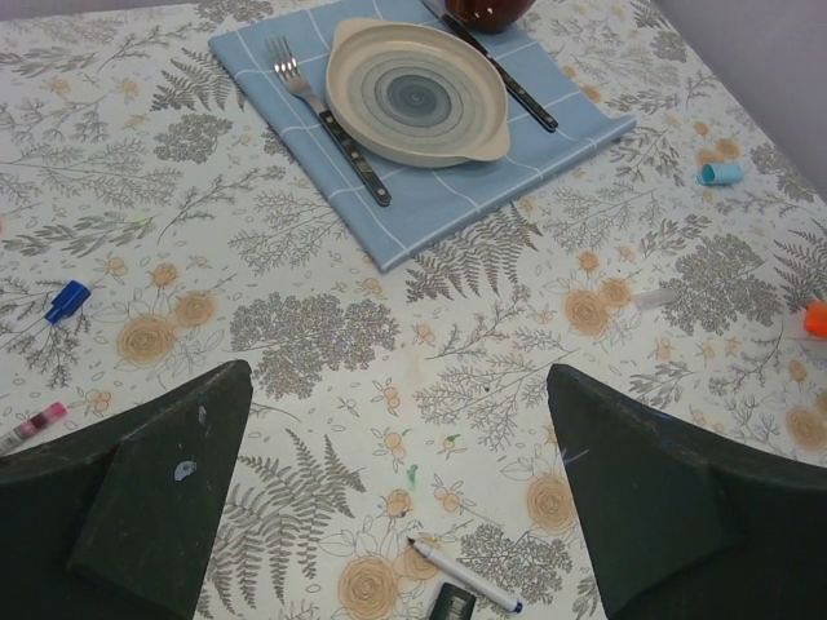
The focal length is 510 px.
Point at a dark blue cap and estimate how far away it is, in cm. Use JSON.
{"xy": [75, 293], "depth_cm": 36.7}
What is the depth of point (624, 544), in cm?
9.9
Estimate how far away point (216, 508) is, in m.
0.125
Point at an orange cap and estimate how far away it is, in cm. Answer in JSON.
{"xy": [817, 310], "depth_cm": 49.4}
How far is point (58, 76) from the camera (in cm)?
46.1
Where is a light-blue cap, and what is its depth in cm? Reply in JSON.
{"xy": [713, 173], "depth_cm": 54.4}
